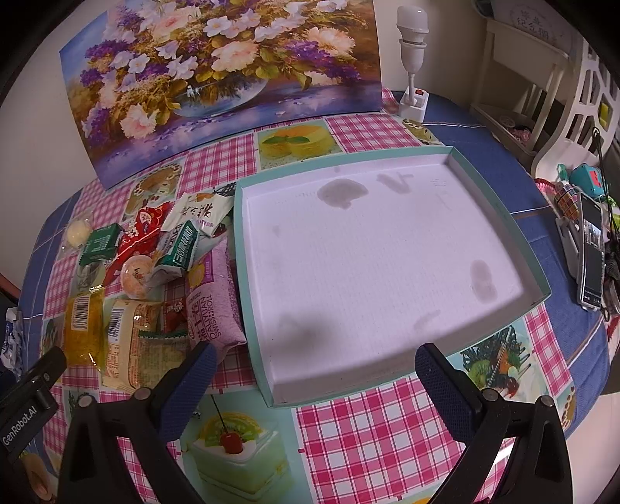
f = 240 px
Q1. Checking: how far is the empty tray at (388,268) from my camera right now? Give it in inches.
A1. 8.5 in

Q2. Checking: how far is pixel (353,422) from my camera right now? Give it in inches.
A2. 6.3 in

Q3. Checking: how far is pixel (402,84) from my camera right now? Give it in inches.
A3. 15.7 in

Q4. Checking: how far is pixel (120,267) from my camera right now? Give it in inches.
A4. 9.3 in

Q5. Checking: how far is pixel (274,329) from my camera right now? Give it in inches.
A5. 7.8 in

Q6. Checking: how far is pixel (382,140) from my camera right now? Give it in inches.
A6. 12.3 in

